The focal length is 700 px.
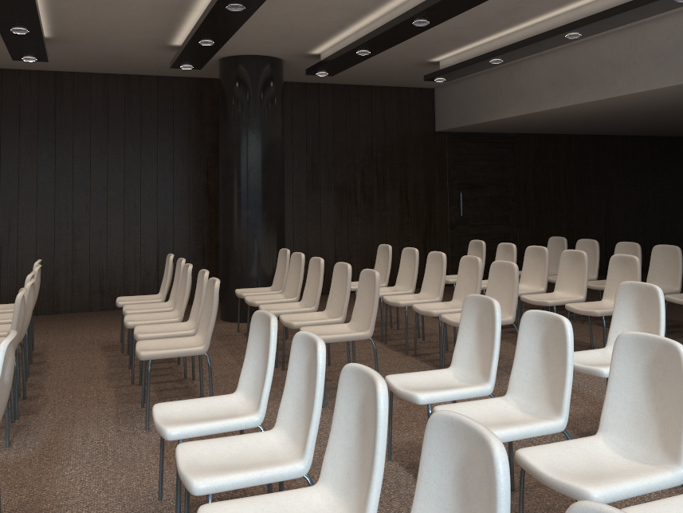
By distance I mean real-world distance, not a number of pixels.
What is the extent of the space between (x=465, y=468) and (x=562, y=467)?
1017mm

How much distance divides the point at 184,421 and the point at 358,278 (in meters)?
7.48

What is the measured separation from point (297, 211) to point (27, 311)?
5585mm

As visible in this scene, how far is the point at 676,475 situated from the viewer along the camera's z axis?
256 cm

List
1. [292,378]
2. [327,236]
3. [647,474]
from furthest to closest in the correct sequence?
[327,236] → [292,378] → [647,474]

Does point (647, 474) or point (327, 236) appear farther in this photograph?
point (327, 236)

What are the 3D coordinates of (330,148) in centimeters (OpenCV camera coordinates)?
(-17, -161, 1037)

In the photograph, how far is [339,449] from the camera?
2.47 metres

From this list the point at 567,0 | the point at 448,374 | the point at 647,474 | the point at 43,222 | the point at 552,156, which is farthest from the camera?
the point at 552,156

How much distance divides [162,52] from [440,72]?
10.9 feet

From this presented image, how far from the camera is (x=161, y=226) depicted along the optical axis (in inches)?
378

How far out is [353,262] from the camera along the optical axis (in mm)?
10639

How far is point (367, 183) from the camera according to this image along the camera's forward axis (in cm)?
1062

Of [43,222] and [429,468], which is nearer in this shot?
[429,468]

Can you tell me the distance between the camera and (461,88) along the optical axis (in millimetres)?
10145

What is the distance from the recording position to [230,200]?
8293 mm

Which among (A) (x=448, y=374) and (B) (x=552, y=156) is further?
(B) (x=552, y=156)

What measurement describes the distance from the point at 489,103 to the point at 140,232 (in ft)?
16.7

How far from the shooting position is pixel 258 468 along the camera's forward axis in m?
2.69

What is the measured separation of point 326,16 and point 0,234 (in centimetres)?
527

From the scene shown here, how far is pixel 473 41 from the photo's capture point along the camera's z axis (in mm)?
7534

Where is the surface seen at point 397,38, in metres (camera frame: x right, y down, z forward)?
(0.52, -2.03, 6.33)

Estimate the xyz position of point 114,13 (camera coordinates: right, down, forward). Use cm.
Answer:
(-208, -220, 617)
